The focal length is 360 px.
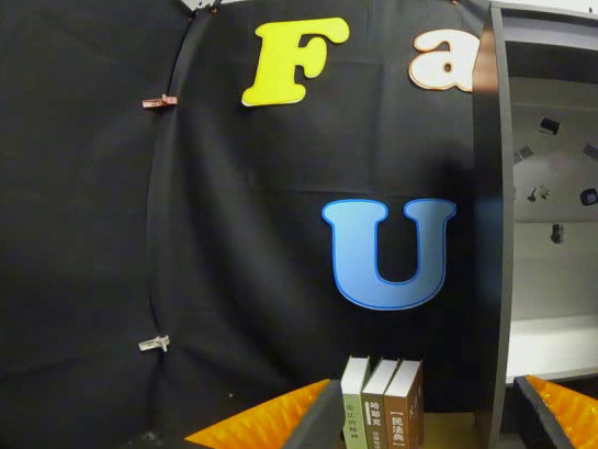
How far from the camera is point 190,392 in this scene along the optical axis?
2.888 ft

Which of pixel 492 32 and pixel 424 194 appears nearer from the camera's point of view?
pixel 492 32

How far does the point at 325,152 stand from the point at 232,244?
353 mm

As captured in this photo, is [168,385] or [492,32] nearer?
[492,32]

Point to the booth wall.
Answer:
(54,202)

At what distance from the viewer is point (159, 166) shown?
0.898 metres

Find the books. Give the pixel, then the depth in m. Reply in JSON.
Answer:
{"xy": [376, 416], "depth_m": 0.520}

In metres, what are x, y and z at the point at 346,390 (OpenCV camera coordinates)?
(0.058, 0.318, 0.535)

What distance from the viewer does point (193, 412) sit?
874mm

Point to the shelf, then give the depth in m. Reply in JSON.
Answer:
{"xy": [591, 343], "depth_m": 0.417}

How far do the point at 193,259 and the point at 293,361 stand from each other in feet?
1.318

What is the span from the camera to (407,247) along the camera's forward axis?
0.825m

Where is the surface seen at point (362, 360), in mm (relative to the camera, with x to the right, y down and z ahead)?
(111, 312, 654)

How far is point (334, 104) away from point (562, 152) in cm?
58.4

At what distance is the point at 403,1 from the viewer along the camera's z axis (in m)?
0.826

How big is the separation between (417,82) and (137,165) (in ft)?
2.532

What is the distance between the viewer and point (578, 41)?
1.194 feet

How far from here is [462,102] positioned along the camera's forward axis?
78.2 centimetres

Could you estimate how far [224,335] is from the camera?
919 millimetres

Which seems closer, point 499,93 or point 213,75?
point 499,93

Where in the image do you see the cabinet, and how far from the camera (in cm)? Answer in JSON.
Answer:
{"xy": [498, 257], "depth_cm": 41.0}
